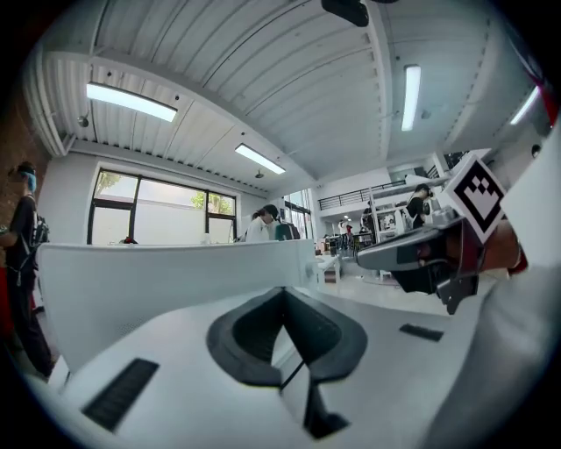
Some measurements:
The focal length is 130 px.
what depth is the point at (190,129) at 162.3 cm.
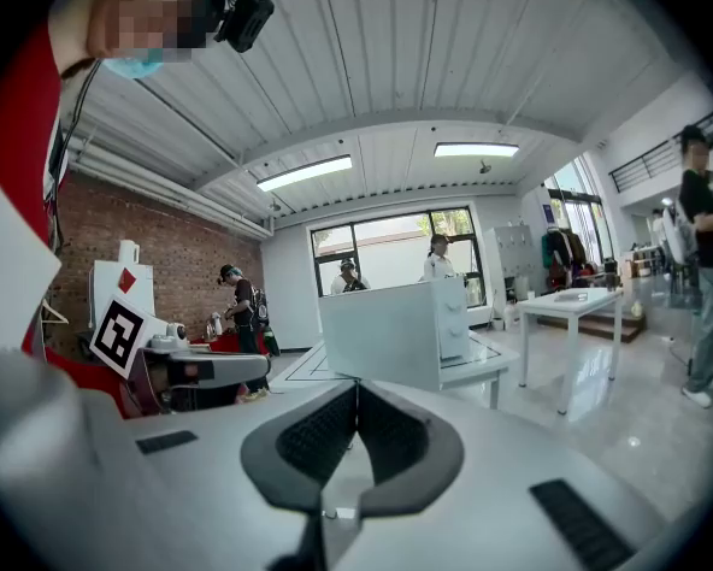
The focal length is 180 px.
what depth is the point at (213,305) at 229.8 cm.
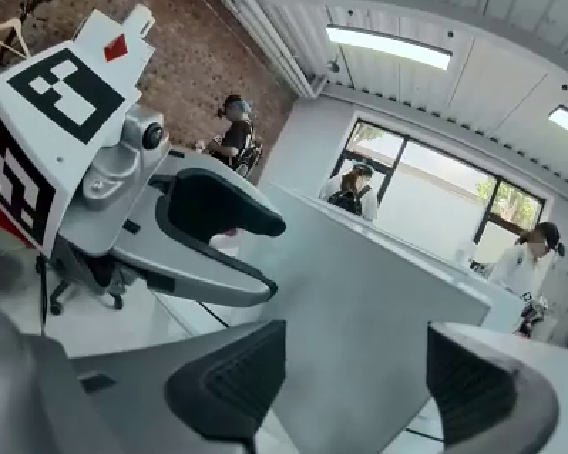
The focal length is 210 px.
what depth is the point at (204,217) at 20.0 cm.
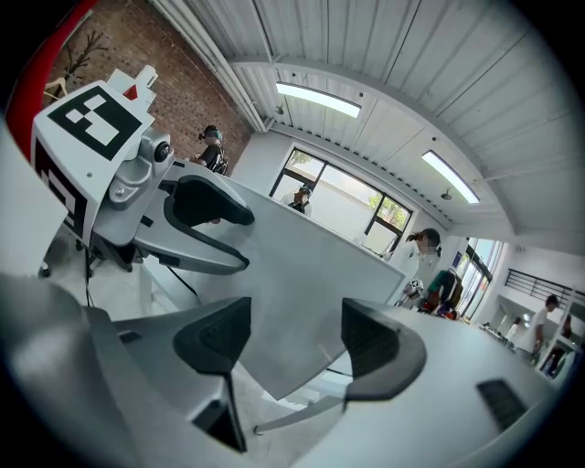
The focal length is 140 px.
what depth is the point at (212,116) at 186.6 cm.
